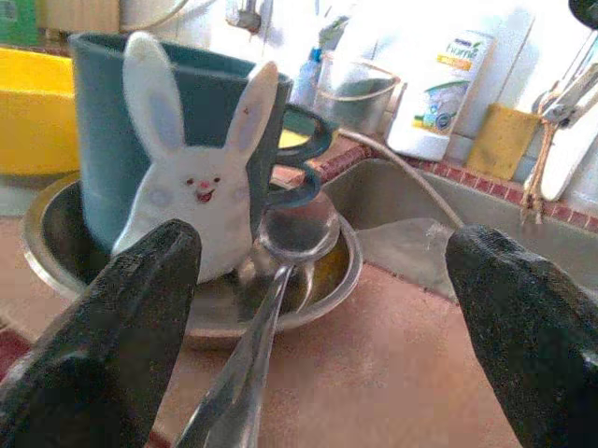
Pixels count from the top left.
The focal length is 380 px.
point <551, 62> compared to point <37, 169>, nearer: point <37, 169>
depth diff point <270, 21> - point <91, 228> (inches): 18.4
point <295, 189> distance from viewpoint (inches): 7.9
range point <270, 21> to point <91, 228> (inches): 22.6
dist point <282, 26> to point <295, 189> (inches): 20.2
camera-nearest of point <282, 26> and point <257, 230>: point <257, 230>
